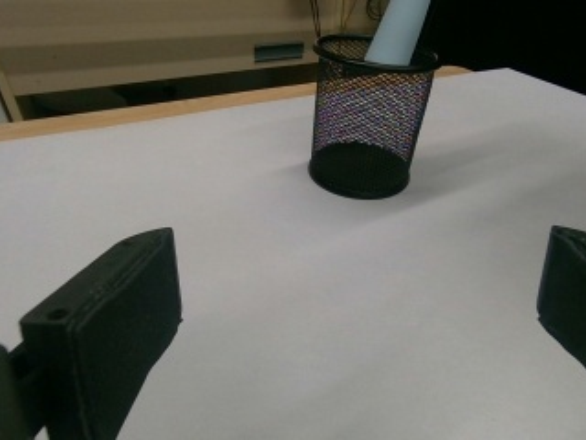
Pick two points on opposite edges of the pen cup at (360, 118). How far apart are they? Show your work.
Physical span: about 9.7 cm
Edge pixels: (343, 195), (373, 63)
Apparent span = sqrt((373 - 343)^2 + (195 - 63)^2) = 135 px
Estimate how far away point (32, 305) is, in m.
0.202
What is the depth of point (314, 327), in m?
0.202
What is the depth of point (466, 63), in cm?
116.2
